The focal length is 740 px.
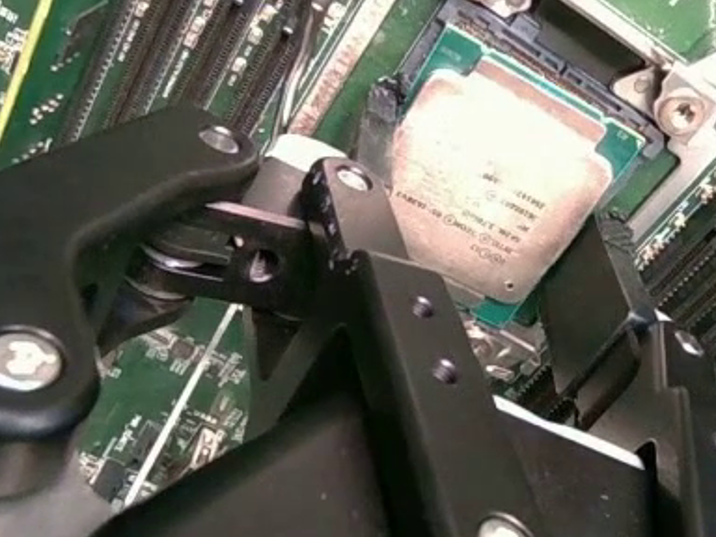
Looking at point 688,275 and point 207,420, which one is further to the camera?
point 207,420

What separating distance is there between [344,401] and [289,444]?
0.01 m

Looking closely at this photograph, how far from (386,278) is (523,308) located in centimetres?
8.4

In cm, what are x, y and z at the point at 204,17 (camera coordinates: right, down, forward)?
(-2.9, -4.7, 13.9)

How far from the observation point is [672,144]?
0.14 metres

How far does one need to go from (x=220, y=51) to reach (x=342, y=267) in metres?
0.07

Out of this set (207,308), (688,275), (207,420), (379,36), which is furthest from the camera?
(207,420)

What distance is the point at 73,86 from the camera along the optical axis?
0.488 ft

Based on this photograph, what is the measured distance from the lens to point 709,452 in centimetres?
9.1

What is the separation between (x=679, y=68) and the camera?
0.428ft

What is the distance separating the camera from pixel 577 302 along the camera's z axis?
135 mm

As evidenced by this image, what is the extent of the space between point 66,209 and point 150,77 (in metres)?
0.07

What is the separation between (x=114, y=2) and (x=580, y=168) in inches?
3.67

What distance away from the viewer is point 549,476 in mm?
84

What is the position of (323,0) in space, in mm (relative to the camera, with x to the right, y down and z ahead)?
(-6, -49, 135)

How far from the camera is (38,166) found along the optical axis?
0.09 m

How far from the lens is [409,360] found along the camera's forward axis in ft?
0.26

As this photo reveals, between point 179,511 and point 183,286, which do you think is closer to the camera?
point 179,511

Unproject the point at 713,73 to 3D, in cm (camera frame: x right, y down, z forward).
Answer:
(6.8, -3.7, 13.3)

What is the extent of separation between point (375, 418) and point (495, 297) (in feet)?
0.27

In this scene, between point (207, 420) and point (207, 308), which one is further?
point (207, 420)

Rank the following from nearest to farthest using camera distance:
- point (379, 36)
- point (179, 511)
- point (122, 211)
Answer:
1. point (179, 511)
2. point (122, 211)
3. point (379, 36)

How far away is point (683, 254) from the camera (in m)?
0.16
